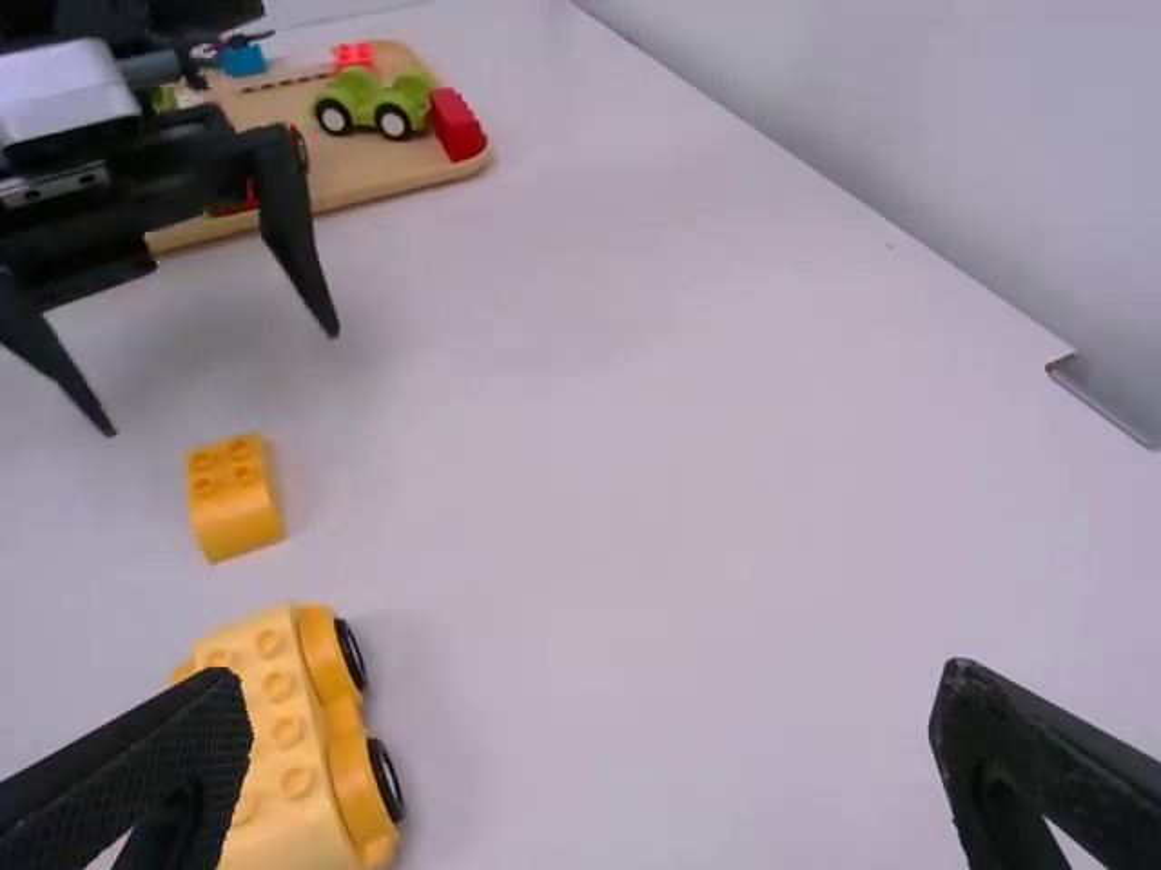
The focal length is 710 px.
**Question:** If you stood beside the camera facing the same way as the lens, which side is the black wheel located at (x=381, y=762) on, right or left?
**Answer:** Left.

**Question:** If this image were projected onto a see-through screen, is the black wheel on the left or right for viewers behind the screen?
**Answer:** Right.

